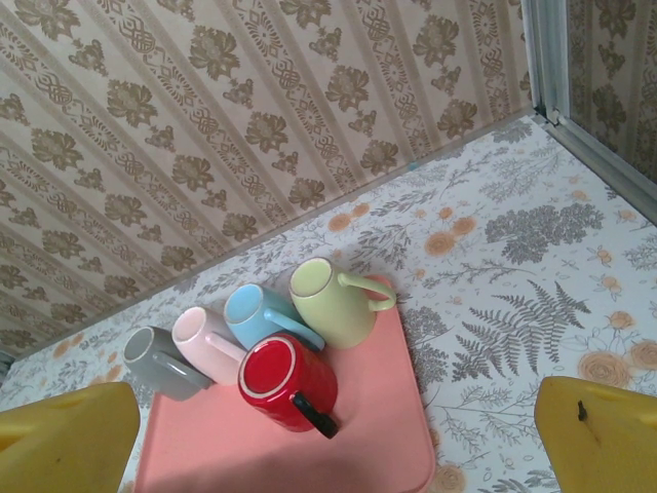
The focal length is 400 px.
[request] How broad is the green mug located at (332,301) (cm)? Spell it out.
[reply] Eight centimetres.
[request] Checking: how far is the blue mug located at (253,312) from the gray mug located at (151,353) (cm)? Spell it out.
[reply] Sixteen centimetres.
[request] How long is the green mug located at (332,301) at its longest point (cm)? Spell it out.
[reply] Twelve centimetres.
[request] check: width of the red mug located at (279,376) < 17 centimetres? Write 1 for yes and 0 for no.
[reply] 1
